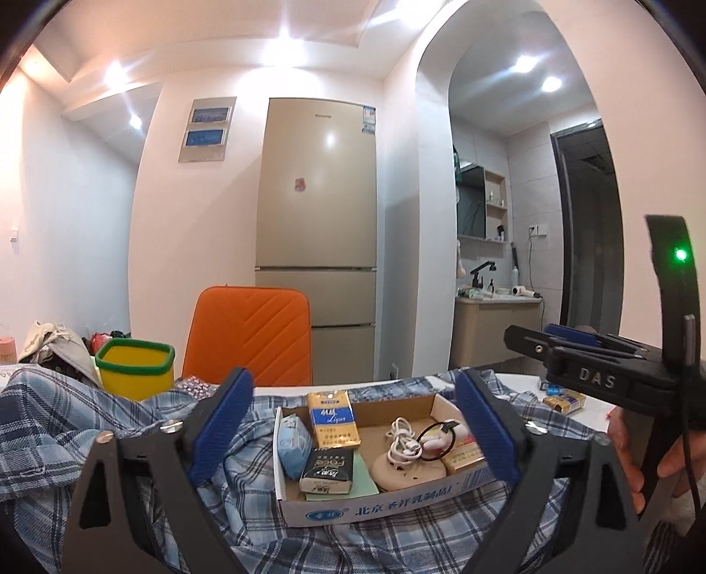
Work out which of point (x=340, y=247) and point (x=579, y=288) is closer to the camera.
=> point (x=340, y=247)
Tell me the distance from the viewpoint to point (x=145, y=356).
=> 0.360 m
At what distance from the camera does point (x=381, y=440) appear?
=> 0.328 m
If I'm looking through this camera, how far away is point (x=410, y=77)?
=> 1.239 m
